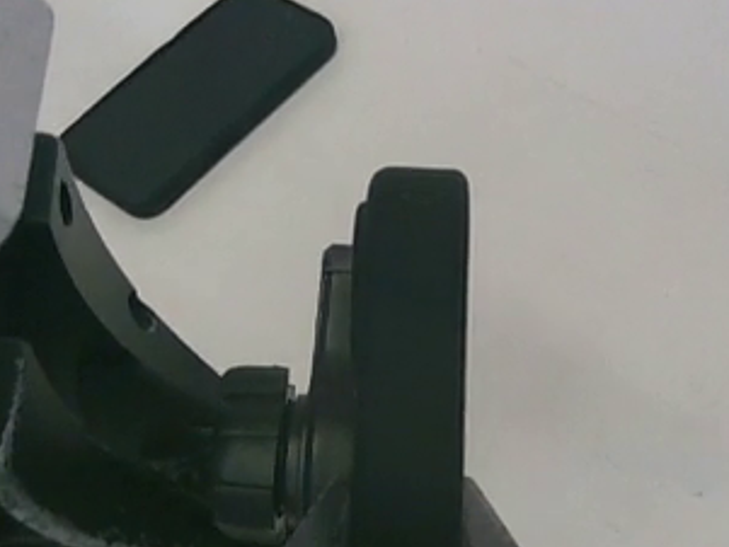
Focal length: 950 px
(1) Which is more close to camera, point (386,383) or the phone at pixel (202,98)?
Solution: point (386,383)
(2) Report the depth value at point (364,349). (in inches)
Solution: 5 inches
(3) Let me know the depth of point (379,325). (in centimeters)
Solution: 12 centimeters
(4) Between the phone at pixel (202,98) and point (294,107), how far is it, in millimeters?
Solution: 47 millimeters
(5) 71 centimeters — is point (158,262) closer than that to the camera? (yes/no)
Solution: yes
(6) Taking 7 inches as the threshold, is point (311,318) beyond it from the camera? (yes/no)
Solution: yes
